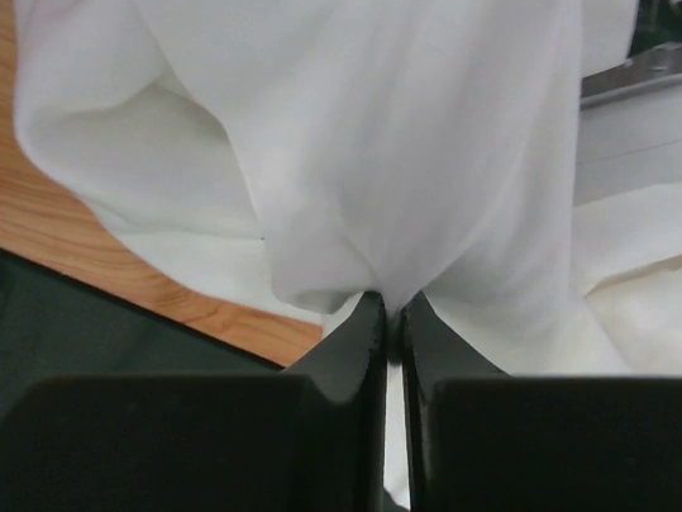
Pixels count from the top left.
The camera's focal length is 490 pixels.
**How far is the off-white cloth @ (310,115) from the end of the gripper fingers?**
About 5.9 cm

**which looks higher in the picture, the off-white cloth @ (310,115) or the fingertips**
The off-white cloth @ (310,115)

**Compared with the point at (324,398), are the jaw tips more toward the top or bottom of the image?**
Top

